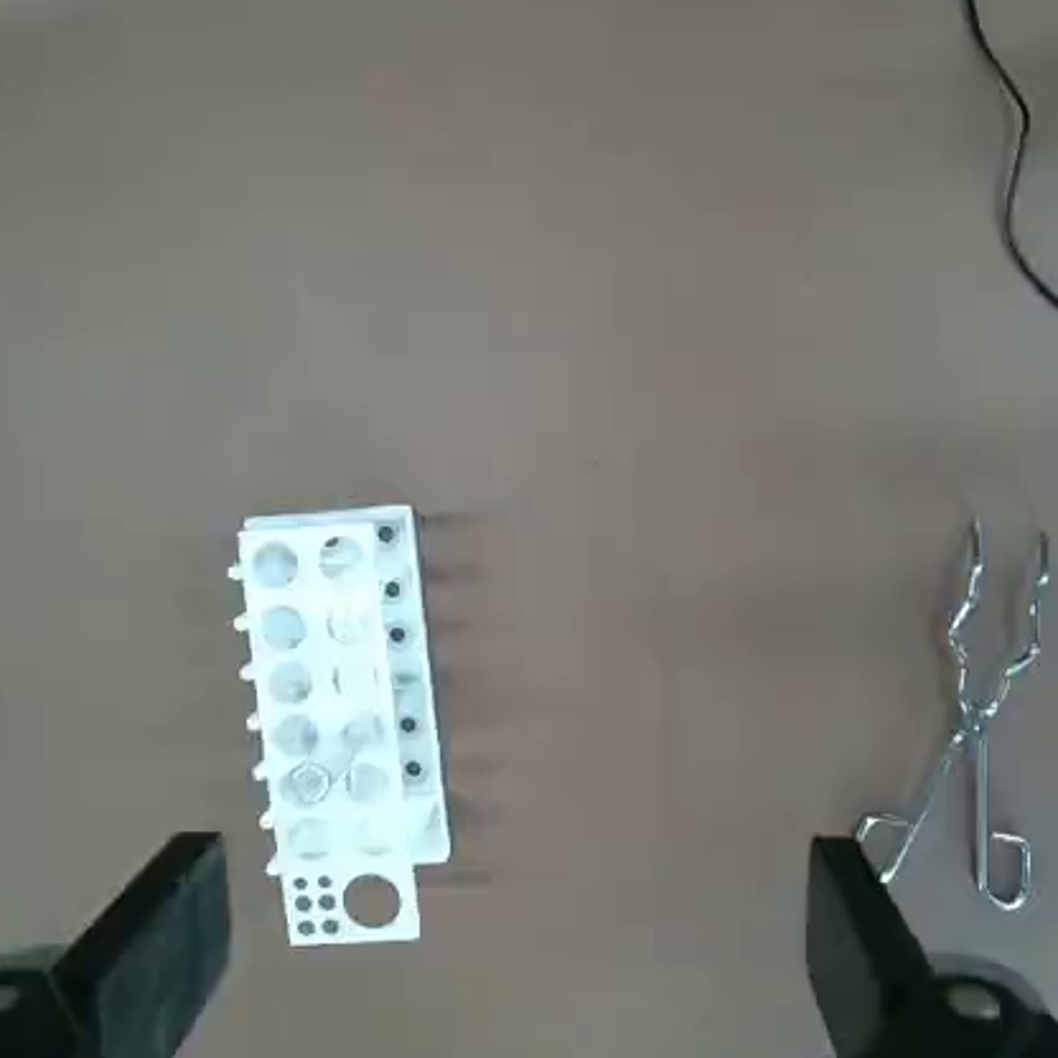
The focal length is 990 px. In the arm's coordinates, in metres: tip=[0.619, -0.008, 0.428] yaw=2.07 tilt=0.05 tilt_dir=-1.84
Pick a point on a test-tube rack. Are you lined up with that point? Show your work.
Test-tube rack: pixel (336, 721)
Going straight down, the gripper lands at: (600, 547)
Error right in the image: about -0.132 m
Error up in the image: about -0.079 m
Image right, in the arm's axes = (cos(yaw), sin(yaw)) = (cos(2.07), sin(2.07)) = (-0.479, 0.878)
Image up, in the arm's axes = (-sin(yaw), cos(yaw)) = (-0.878, -0.479)
Move = error right * image right + error up * image up = -0.132 * (-0.479, 0.878) + (-0.079) * (-0.878, -0.479) = (0.133, -0.078) m
New position = tip + move = (0.619, -0.008) + (0.133, -0.078) = (0.752, -0.086) m
Length of the move = sqrt(0.133^2 + (-0.078)^2) = 0.154 m
Lined up (within 0.02 m)? 0.154 >= 0.02, so no
